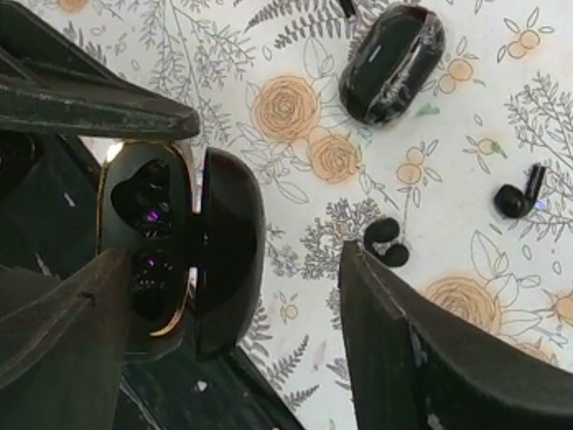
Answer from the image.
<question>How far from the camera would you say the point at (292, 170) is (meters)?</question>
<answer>It's about 0.376 meters away.</answer>
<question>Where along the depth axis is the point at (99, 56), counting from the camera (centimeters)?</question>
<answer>41.6 centimeters or so.</answer>
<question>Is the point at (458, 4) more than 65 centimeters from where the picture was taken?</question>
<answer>no</answer>
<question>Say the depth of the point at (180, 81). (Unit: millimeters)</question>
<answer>Somewhere near 397 millimeters.</answer>
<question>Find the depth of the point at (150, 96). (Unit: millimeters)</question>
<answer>About 159 millimeters from the camera.</answer>
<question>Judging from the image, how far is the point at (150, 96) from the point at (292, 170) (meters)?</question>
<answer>Estimated: 0.220 meters.</answer>
